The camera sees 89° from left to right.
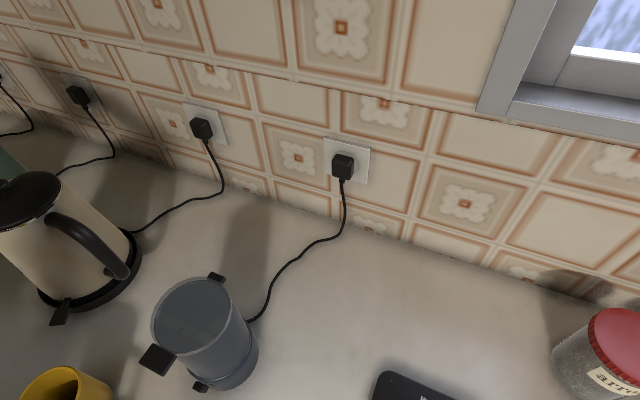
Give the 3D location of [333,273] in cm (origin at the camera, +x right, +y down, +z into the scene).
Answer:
(2.6, 14.1, 62.8)

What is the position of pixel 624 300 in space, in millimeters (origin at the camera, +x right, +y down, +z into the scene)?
(502, 166, 539)

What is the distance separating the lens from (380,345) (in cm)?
53.8

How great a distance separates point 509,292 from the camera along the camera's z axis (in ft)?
1.933

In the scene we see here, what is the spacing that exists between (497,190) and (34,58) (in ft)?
3.307

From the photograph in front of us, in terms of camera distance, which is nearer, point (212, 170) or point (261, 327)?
point (261, 327)

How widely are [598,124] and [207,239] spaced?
0.660 m

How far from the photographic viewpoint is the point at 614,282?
0.521m

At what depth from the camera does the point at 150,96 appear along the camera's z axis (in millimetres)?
674

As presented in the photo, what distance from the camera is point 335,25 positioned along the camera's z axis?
415mm

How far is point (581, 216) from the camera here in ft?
1.513

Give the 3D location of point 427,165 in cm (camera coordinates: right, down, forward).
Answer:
(16.7, -5.4, 50.9)

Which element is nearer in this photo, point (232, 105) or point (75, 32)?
point (232, 105)

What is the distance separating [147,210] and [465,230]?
67.6 centimetres

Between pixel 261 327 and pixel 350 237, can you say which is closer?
pixel 261 327

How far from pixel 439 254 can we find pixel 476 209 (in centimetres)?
14.9

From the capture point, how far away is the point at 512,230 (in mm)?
531

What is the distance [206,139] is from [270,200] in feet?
0.646

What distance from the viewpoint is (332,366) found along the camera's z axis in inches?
20.47

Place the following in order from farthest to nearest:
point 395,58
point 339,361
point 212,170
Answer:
point 212,170, point 339,361, point 395,58

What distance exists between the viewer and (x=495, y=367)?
510 mm

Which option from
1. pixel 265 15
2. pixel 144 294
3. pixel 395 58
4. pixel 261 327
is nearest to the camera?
pixel 395 58

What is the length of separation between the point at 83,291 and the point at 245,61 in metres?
0.485
